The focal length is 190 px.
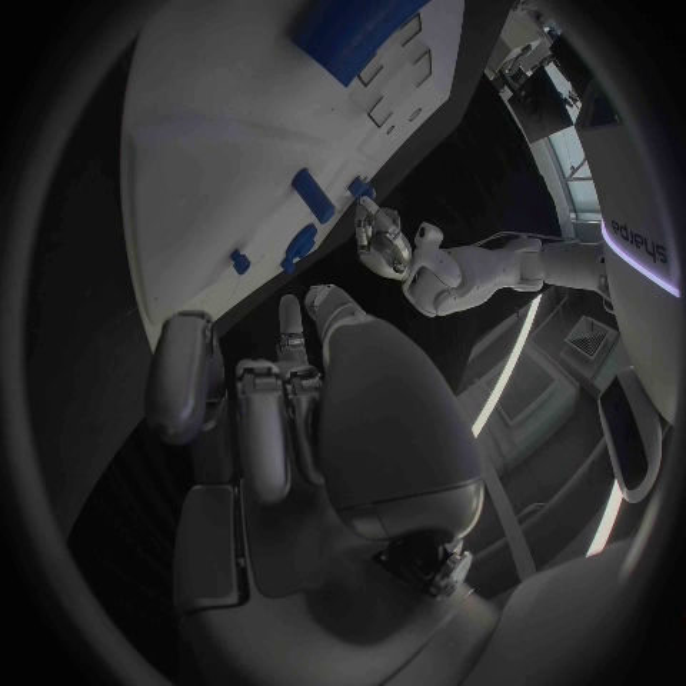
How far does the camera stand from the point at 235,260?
0.13 m

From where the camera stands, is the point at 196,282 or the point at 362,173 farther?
the point at 362,173

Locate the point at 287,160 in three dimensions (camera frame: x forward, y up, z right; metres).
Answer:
(0.103, 0.096, -0.033)

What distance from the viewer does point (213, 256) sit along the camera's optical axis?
0.11m

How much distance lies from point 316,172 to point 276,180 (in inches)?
1.93

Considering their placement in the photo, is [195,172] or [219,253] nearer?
[195,172]

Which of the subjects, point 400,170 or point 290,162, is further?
point 400,170

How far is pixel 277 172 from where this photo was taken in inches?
4.09

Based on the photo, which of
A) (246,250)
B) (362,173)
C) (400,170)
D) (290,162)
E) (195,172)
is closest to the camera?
(195,172)

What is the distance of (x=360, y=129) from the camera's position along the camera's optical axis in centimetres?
14.8

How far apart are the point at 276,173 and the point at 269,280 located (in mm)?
254

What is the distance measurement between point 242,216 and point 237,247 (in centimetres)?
3.2

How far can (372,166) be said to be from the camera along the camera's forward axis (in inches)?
10.16

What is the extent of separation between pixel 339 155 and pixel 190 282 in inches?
6.74

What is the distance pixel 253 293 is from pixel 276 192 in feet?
0.72

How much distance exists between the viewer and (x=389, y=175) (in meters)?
0.40

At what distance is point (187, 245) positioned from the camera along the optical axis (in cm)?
8.3

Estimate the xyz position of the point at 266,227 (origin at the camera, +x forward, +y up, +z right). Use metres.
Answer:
(0.154, 0.082, -0.064)

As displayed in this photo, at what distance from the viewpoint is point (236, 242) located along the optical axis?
0.418ft

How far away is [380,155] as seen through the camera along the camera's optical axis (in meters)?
0.24

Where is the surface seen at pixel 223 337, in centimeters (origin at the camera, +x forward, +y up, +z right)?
(33.0, 0.7, -21.9)

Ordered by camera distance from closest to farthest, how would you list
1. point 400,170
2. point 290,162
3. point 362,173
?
point 290,162 < point 362,173 < point 400,170
